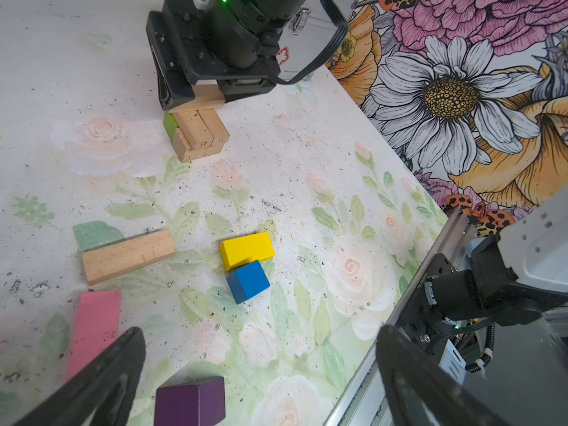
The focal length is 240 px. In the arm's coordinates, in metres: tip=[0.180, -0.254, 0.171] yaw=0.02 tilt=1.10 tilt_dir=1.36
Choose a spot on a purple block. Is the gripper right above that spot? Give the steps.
Purple block: pixel (189, 402)
Spot straight below the gripper: (186, 362)
Error right in the image ~ 0.001 m
Error up in the image ~ -0.025 m
Image right, in the arm's axes = (cos(yaw), sin(yaw)) = (cos(0.02), sin(0.02)) = (1.000, 0.020)
Image up, in the arm's axes = (-sin(yaw), cos(yaw)) = (-0.020, 1.000)
Move = error right * image right + error up * image up = 0.001 * (1.000, 0.020) + (-0.025) * (-0.020, 1.000) = (0.002, -0.025) m
Goal = tip + move = (0.180, -0.254) + (0.002, -0.025) = (0.182, -0.279) m
Length of the move = sqrt(0.002**2 + (-0.025)**2) = 0.025 m
Lined up (within 0.02 m)? 0.025 >= 0.02, so no
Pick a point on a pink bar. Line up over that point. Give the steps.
Pink bar: pixel (97, 324)
Spot straight below the gripper: (186, 362)
Error right in the image ~ -0.076 m
Error up in the image ~ 0.023 m
Image right, in the arm's axes = (cos(yaw), sin(yaw)) = (cos(0.02), sin(0.02)) = (1.000, 0.020)
Image up, in the arm's axes = (-sin(yaw), cos(yaw)) = (-0.020, 1.000)
Move = error right * image right + error up * image up = -0.076 * (1.000, 0.020) + 0.023 * (-0.020, 1.000) = (-0.076, 0.021) m
Goal = tip + move = (0.180, -0.254) + (-0.076, 0.021) = (0.104, -0.233) m
Length of the move = sqrt((-0.076)**2 + 0.021**2) = 0.079 m
Lined up before the move (within 0.02 m)? 0.079 >= 0.02, so no
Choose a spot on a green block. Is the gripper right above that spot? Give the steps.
Green block: pixel (170, 124)
Spot straight below the gripper: (186, 362)
Error right in the image ~ -0.064 m
Error up in the image ~ 0.240 m
Image right, in the arm's axes = (cos(yaw), sin(yaw)) = (cos(0.02), sin(0.02)) = (1.000, 0.020)
Image up, in the arm's axes = (-sin(yaw), cos(yaw)) = (-0.020, 1.000)
Move = error right * image right + error up * image up = -0.064 * (1.000, 0.020) + 0.240 * (-0.020, 1.000) = (-0.069, 0.239) m
Goal = tip + move = (0.180, -0.254) + (-0.069, 0.239) = (0.111, -0.015) m
Length of the move = sqrt((-0.069)**2 + 0.239**2) = 0.249 m
Lined up (within 0.02 m)? 0.249 >= 0.02, so no
